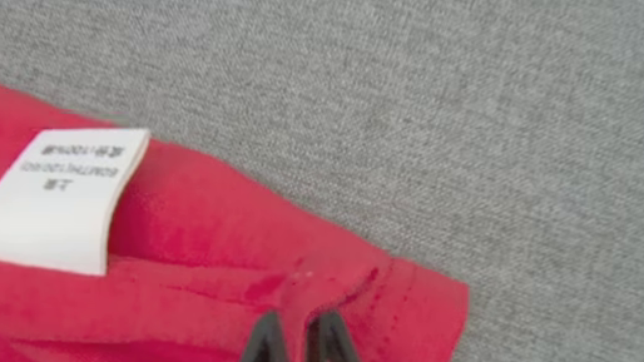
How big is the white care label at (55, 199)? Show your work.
Actual size ≈ 3.1 cm
Edges: (33, 267), (79, 129)
Size in the image = √((79 − 33)² + (267 − 129)²) = 145 px
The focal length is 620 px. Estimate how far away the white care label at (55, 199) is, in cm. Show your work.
Distance = focal length × actual size ÷ size in the image = 620 × 3.1 ÷ 145 = 13.3 cm
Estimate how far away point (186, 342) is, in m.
0.126
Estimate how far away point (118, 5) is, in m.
0.150
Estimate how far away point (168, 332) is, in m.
0.125
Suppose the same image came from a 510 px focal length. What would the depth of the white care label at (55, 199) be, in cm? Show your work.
Distance = focal length × actual size ÷ size in the image = 510 × 3.1 ÷ 145 = 10.9 cm
